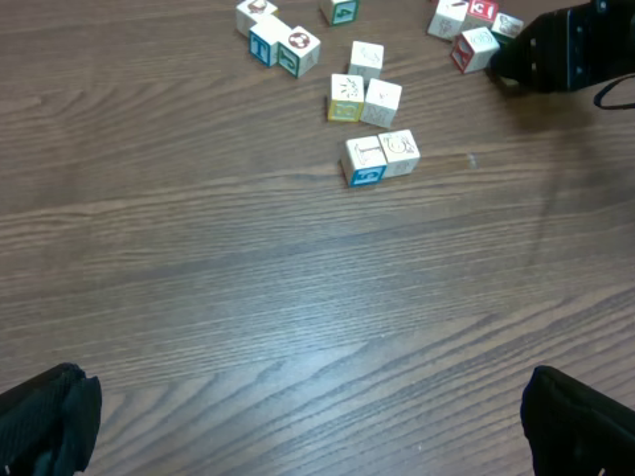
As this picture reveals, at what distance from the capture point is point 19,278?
12.67 inches

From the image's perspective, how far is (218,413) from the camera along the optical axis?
30.4 cm

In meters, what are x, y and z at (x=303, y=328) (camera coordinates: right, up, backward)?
(-0.011, -0.071, -0.336)

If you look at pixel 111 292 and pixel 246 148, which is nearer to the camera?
pixel 111 292

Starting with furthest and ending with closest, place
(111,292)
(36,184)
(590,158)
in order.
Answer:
1. (590,158)
2. (36,184)
3. (111,292)

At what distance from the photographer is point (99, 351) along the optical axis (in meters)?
0.309

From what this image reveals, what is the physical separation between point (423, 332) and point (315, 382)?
0.096 meters

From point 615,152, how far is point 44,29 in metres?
0.592

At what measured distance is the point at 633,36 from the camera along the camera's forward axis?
0.336 metres

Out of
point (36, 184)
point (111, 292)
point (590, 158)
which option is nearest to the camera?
point (111, 292)

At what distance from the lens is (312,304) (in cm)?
34.4

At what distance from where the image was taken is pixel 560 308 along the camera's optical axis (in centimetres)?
37.1

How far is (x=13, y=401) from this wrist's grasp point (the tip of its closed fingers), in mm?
53

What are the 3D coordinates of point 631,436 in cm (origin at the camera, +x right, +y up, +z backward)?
(4.8, -3.0, -6.7)

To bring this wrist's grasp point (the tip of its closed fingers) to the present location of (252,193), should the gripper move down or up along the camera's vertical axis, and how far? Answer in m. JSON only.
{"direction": "up", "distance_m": 0.073}

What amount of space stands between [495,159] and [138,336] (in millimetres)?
358

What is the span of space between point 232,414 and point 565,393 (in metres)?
0.266

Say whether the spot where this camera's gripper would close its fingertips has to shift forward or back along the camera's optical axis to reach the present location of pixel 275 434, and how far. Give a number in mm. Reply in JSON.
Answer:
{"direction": "forward", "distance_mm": 209}

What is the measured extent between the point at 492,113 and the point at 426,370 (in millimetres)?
272

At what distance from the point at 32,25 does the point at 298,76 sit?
276 mm

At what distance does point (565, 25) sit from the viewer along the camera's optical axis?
14.16 inches

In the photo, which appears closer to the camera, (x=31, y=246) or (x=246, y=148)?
(x=31, y=246)

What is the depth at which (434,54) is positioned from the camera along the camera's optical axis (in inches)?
18.44

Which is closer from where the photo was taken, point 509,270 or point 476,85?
point 509,270

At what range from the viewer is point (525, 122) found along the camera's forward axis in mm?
447

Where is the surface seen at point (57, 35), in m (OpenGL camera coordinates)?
(-0.263, 0.206, -0.419)

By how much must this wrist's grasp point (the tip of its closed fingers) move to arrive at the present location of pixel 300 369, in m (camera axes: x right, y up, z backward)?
(-0.007, -0.065, -0.229)
